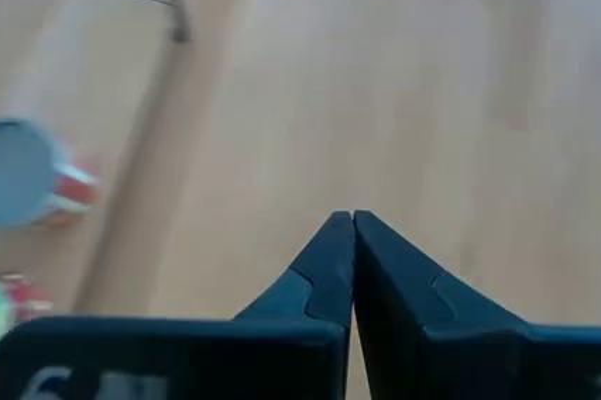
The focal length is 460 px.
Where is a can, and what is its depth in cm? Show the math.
Pixel: (14, 180)
Opposite edges: (18, 119), (18, 226)
Size in pixels = 226 - 119 = 107 px
True size ≈ 6.2 cm
Depth = focal length · true size / size in pixels = 460 · 6.2 / 107 = 26.7 cm
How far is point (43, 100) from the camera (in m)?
0.325
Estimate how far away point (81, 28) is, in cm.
34.1
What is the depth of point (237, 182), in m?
0.373
